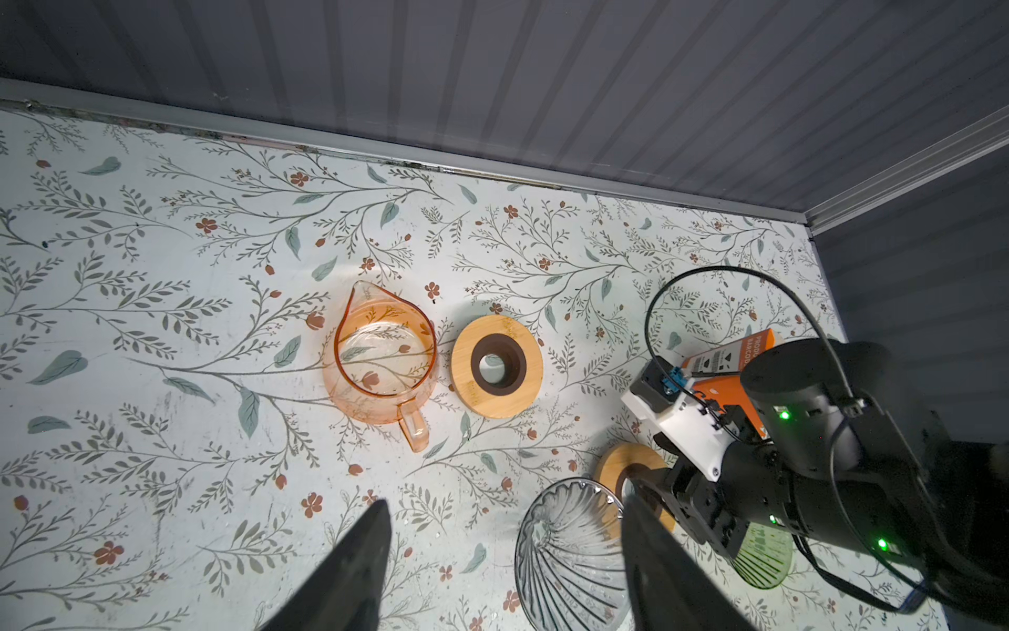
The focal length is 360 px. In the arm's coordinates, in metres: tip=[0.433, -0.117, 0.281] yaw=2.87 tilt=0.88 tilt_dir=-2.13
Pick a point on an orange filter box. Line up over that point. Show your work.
Orange filter box: at (727, 358)
Spot straight below the gripper: (408, 479)
Error right in the picture: about 0.344 m
Error up in the picture: about 0.117 m
Picture right, in the arm's axes = (cos(yaw), sin(yaw)) = (cos(2.87), sin(2.87)) = (-0.963, 0.268)
Picture up, in the arm's axes = (-sin(yaw), cos(yaw)) = (-0.268, -0.963)
Move = error right * picture right + error up * picture up = 0.344 * (-0.963, 0.268) + 0.117 * (-0.268, -0.963) = (-0.363, -0.020) m
Target = tip + move = (0.433, -0.117) + (-0.363, -0.020) = (0.070, -0.137) m
Length of the move = sqrt((-0.363)^2 + (-0.020)^2) = 0.364 m
Already lined up (within 0.02 m)? 0.364 >= 0.02, so no
